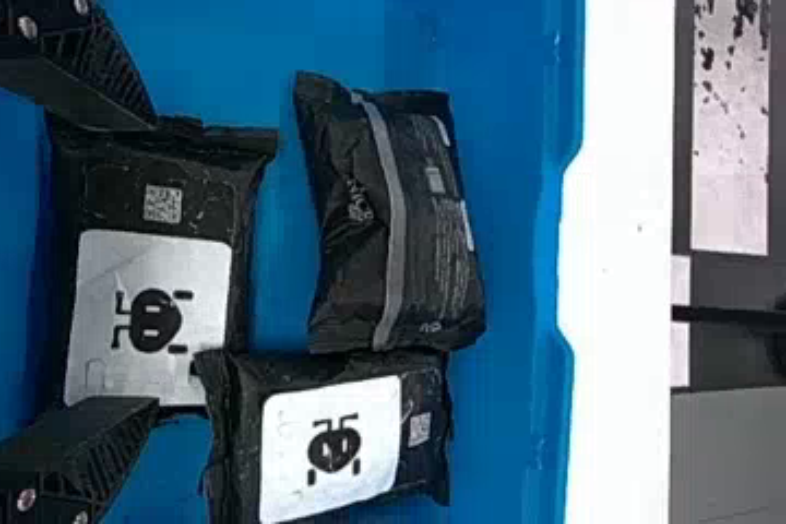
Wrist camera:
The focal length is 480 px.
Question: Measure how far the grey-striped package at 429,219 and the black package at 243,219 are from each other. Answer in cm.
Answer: Approximately 8.3 cm

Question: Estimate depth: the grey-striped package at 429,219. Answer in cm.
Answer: Approximately 21.6 cm

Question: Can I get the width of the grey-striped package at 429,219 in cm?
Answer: Approximately 7.1 cm

